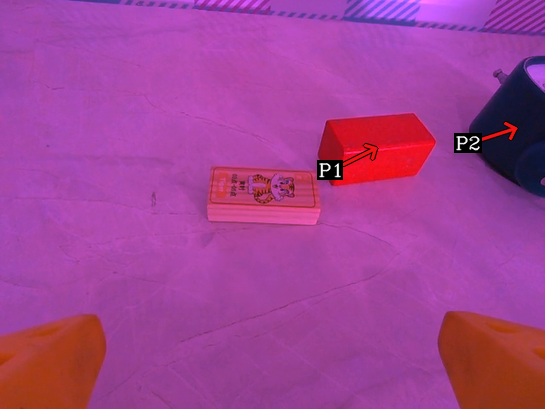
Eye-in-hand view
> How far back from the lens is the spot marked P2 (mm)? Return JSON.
{"estimate_mm": 203}
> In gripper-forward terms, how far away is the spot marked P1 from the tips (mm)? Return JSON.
{"estimate_mm": 116}
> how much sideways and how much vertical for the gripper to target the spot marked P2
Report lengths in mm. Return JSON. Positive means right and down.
{"right_mm": 152, "down_mm": -26}
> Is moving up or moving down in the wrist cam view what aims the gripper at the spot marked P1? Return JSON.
{"estimate": "up"}
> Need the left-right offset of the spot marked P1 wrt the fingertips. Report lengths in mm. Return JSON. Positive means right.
{"right_mm": 61}
